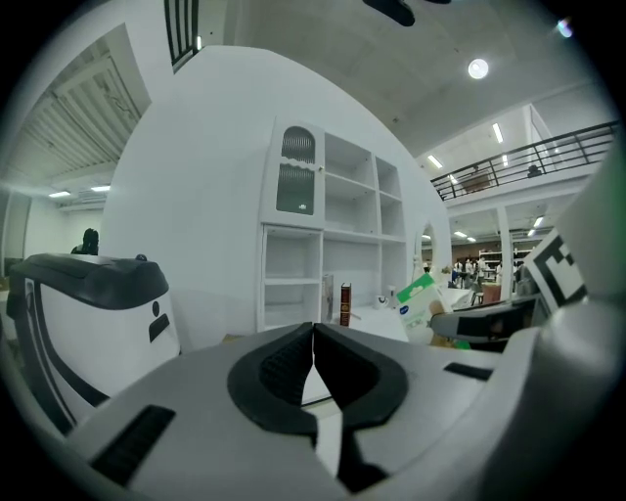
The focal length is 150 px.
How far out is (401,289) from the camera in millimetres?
1016

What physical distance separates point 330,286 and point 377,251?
0.643m

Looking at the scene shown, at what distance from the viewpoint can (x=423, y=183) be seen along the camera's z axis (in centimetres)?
171.9

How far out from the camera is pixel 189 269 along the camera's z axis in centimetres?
69.8

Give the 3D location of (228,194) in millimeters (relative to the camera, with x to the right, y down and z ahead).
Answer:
(-513, -346, 803)

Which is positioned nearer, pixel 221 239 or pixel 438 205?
pixel 221 239

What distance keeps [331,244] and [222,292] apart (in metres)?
0.762

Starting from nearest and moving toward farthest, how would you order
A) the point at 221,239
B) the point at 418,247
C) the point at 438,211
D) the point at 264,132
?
the point at 221,239 < the point at 264,132 < the point at 418,247 < the point at 438,211

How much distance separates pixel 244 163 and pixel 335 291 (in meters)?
1.076

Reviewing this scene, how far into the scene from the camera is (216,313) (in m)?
0.739

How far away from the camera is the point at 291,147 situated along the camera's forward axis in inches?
26.82

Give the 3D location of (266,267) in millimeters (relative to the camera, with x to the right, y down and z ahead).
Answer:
(-270, 101, 846)

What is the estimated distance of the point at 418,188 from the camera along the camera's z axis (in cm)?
163.4

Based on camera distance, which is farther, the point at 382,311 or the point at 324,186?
the point at 382,311

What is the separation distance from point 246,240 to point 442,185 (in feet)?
18.966

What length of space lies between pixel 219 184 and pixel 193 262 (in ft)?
1.629

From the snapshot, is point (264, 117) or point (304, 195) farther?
point (264, 117)

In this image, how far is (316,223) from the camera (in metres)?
0.703

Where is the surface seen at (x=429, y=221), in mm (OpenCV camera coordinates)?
(1506, -372, 1586)

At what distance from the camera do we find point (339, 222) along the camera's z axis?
1063 mm

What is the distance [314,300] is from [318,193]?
21.86 inches

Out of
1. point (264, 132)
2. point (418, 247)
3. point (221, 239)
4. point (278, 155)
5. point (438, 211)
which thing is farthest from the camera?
point (438, 211)

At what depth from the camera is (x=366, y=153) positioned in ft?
3.085
